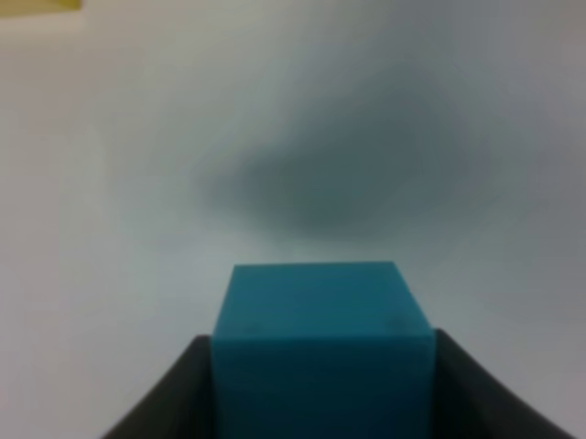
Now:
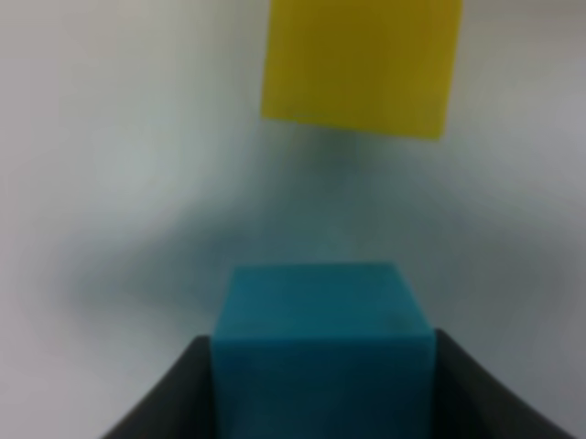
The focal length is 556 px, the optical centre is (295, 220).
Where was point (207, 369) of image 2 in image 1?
on the gripper
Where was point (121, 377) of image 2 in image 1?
out of view
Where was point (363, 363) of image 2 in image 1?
moved
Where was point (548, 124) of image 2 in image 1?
out of view
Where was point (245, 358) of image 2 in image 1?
moved
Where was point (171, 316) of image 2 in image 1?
out of view
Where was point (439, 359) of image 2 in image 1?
on the gripper
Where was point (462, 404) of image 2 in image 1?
on the gripper
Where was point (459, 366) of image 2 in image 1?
on the gripper
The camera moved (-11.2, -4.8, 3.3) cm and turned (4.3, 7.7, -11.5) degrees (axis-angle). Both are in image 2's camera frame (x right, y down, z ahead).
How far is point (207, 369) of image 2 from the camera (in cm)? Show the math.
Same point in image 1: it moves with the camera, so can't triangulate
Depth by eye: about 11.1 cm
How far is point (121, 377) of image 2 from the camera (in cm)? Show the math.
Same point in image 1: out of view, so can't triangulate
Depth by eye: about 16.5 cm
